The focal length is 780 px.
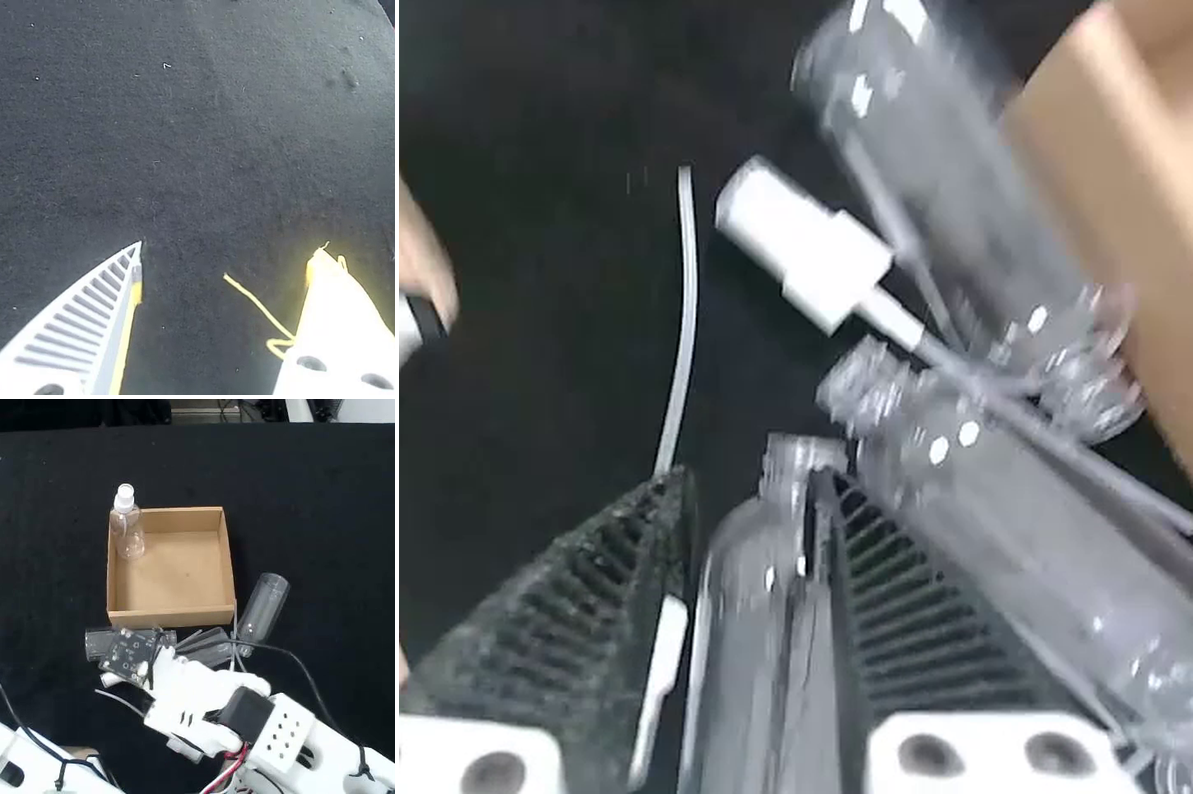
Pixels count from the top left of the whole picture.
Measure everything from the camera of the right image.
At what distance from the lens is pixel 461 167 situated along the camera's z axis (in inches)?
7.64

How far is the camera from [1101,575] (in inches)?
7.24

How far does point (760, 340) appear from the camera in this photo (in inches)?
7.84

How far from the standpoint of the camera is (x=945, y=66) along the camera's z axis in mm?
177

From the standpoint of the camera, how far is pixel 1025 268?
0.18 metres

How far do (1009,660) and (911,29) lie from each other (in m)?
0.14

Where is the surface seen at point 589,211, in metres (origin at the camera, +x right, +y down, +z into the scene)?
(-0.053, -0.048, 0.196)

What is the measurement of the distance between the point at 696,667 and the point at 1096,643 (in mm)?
95

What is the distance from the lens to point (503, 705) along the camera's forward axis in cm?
8.2

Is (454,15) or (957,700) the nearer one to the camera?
(957,700)

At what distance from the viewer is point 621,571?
103 millimetres

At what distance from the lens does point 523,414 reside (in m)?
0.20

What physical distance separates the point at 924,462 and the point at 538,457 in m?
0.10

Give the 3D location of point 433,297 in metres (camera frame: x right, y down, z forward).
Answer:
(-0.093, -0.025, 0.195)

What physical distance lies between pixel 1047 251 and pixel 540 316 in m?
0.12

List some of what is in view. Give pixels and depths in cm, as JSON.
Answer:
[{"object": "uncapped bottle", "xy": [761, 666], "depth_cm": 19.6}]

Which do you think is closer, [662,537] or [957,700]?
[957,700]

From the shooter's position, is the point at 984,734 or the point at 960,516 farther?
the point at 960,516
